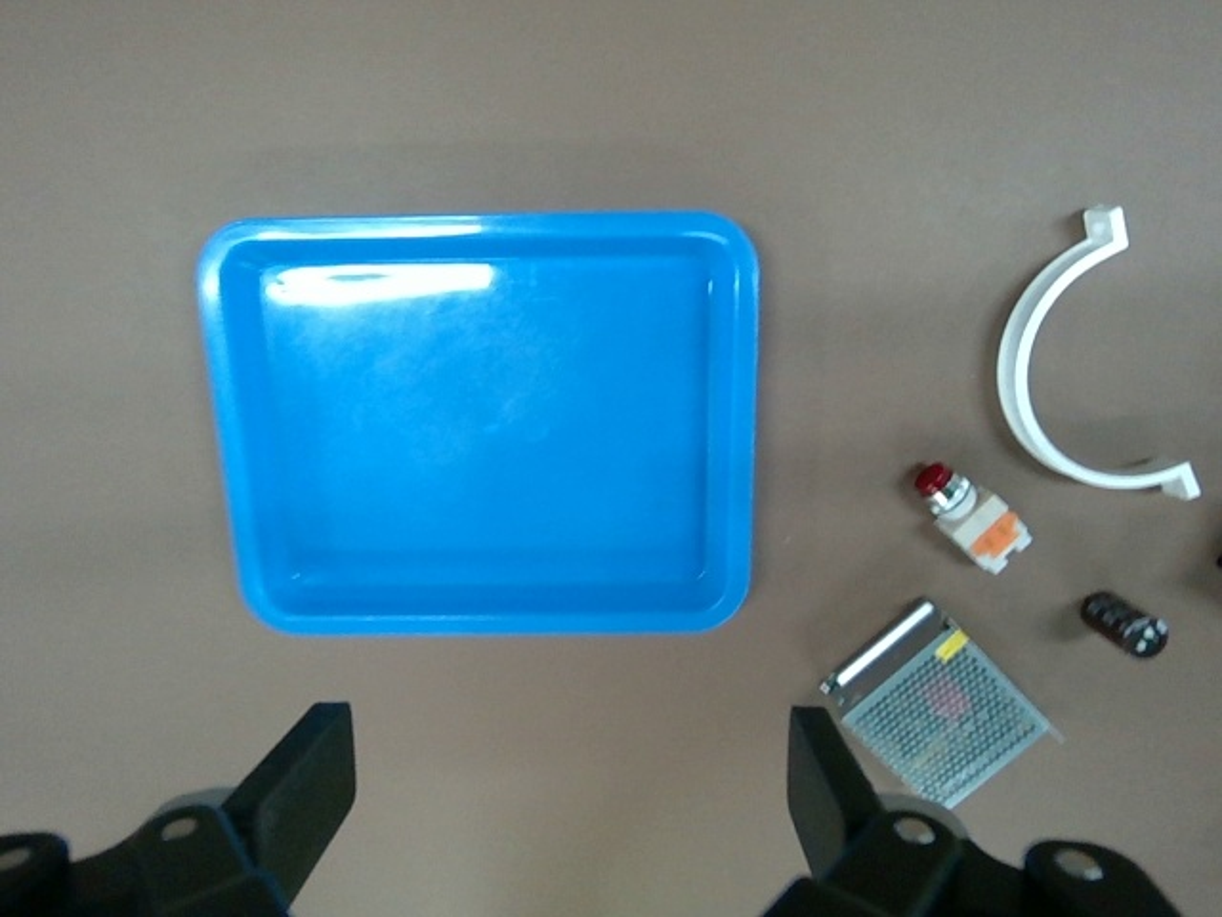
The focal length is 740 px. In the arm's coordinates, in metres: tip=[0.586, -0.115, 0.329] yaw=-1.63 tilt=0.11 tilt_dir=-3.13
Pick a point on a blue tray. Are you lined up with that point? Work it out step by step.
Blue tray: pixel (485, 419)
Going straight down, the gripper lands at: (597, 460)
Error right in the image ≈ -0.072 m
Error up in the image ≈ 0.029 m
Image right, in the arm's axes = (cos(yaw), sin(yaw)) = (cos(-1.63), sin(-1.63)) = (-0.059, -0.998)
Image up, in the arm's axes = (-sin(yaw), cos(yaw)) = (0.998, -0.059)
Move = error right × image right + error up × image up = -0.072 × (-0.059, -0.998) + 0.029 × (0.998, -0.059) = (0.033, 0.070) m
Goal = tip + move = (0.586, -0.115) + (0.033, 0.070) = (0.619, -0.045) m
Length of the move = √(0.033² + 0.070²) = 0.077 m
Lined up (within 0.02 m)? 0.077 ≥ 0.02, so no
